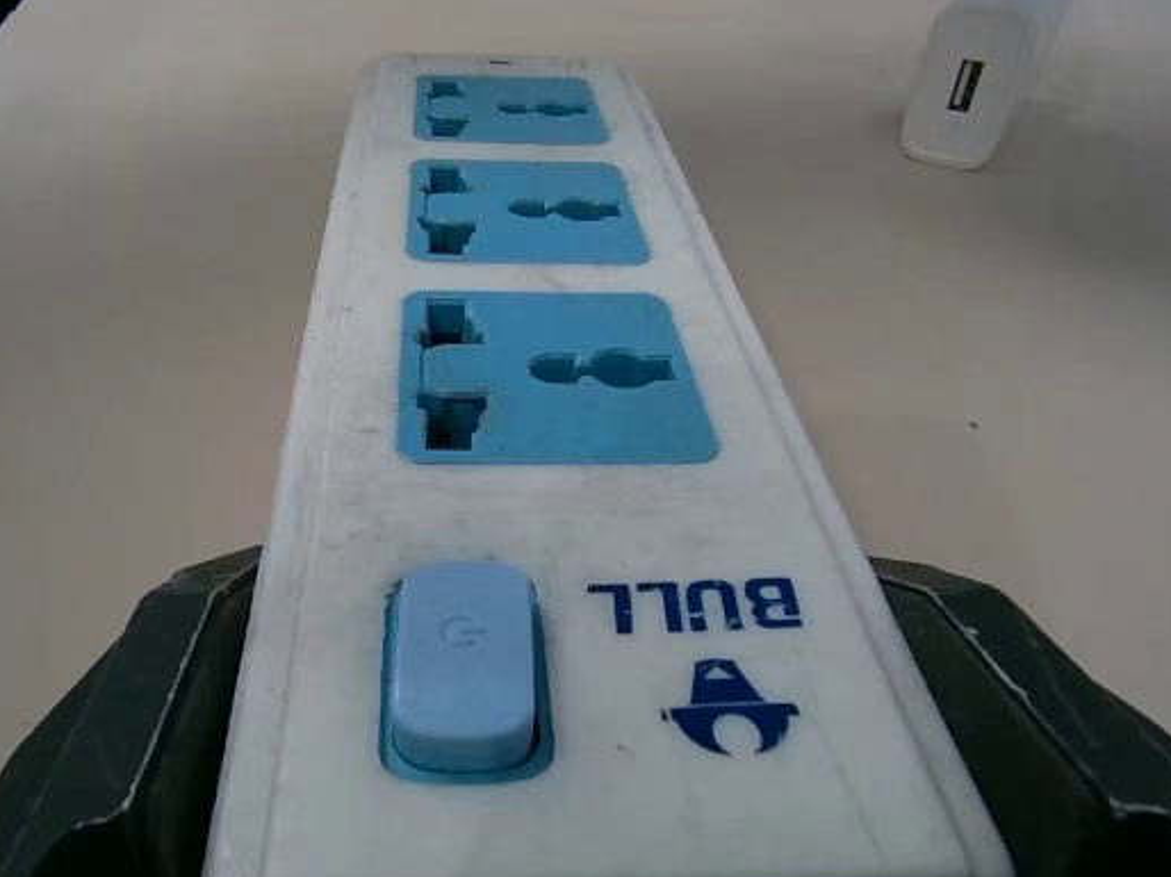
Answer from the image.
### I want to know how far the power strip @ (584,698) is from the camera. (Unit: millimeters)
65 mm

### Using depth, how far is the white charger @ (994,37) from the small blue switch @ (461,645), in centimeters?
22.3 cm

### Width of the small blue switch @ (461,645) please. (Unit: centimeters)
1.1 cm

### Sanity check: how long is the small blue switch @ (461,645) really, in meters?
0.016 m

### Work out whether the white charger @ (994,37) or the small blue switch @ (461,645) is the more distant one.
the white charger

